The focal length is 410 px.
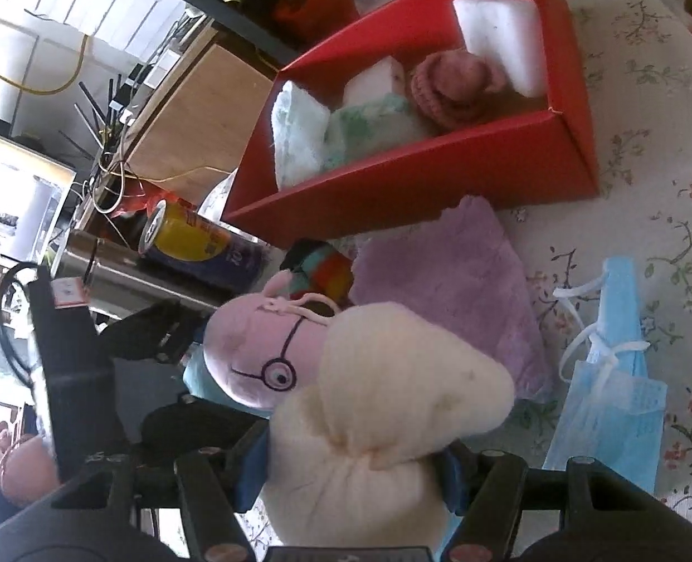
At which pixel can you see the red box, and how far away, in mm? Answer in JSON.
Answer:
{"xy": [457, 171], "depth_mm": 209}

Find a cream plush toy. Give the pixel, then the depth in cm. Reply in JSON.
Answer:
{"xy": [390, 394], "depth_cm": 10.0}

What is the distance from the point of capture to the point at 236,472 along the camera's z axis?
8.7cm

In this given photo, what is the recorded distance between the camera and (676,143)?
162 millimetres

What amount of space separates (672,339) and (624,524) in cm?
13.6

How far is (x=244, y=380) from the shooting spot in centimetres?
22.7

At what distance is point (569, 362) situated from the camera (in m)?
0.175

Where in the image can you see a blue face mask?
(618,389)

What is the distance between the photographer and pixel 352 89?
361 millimetres

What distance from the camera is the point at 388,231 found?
0.972 ft

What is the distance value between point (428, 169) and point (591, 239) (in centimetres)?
9.4

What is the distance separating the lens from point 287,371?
0.731ft

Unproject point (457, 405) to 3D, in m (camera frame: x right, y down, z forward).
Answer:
(0.029, 0.031, 0.100)

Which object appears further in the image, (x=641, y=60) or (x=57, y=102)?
(x=57, y=102)

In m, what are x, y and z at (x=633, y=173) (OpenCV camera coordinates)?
(0.152, -0.063, 0.179)

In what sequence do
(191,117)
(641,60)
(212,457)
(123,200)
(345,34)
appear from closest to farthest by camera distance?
1. (212,457)
2. (641,60)
3. (345,34)
4. (191,117)
5. (123,200)

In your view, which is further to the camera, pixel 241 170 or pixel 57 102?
pixel 57 102

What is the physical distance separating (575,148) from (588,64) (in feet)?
0.387

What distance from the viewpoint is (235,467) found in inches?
3.48

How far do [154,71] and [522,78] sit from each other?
0.789 metres
